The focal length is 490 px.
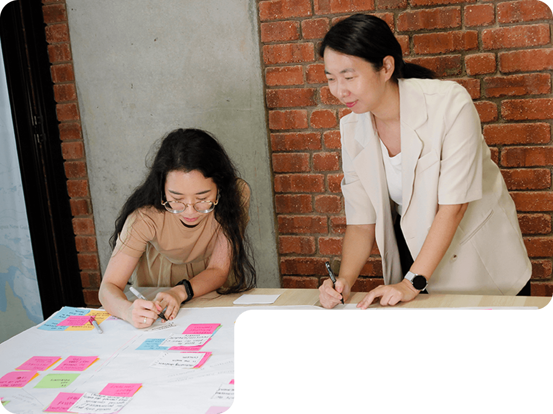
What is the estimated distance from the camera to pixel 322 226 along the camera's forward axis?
7.33 ft

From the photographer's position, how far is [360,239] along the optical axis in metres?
1.52

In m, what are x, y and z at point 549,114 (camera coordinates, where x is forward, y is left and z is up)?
(1.90, -1.05, 0.36)

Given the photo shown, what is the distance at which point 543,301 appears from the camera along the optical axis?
120 centimetres

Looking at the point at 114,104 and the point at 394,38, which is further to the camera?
the point at 114,104

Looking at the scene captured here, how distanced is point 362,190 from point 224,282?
1.75ft

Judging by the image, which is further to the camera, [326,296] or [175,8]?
[175,8]

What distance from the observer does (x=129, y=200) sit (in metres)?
1.62

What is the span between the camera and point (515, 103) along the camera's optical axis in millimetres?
1920

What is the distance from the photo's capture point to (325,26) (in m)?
2.03

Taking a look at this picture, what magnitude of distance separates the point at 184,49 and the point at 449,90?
129 cm

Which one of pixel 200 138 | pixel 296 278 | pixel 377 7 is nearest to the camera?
pixel 200 138

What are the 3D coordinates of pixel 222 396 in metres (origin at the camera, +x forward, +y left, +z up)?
(0.94, 0.10, -0.36)

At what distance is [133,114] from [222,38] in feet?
1.83

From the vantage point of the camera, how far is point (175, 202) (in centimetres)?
149

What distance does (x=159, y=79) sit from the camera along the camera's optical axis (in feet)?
7.36

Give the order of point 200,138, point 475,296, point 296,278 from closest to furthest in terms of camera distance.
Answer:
point 475,296, point 200,138, point 296,278

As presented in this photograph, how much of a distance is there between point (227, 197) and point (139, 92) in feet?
3.15

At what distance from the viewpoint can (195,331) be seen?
4.11 feet

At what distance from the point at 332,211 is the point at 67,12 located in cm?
153

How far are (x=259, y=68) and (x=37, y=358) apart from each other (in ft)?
4.71

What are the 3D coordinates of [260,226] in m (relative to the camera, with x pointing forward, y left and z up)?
(2.30, 0.08, -0.09)

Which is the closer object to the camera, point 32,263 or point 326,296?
point 326,296
